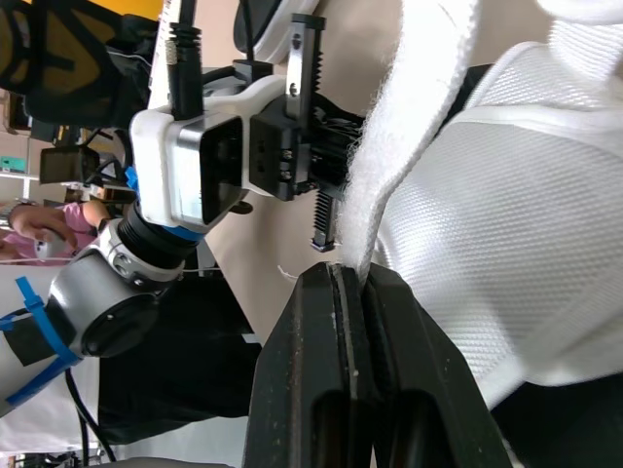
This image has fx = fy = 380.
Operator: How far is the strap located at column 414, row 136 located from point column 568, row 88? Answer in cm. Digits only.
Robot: 8.0
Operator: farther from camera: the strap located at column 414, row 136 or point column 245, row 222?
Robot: point column 245, row 222
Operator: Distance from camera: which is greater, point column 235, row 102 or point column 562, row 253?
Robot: point column 235, row 102
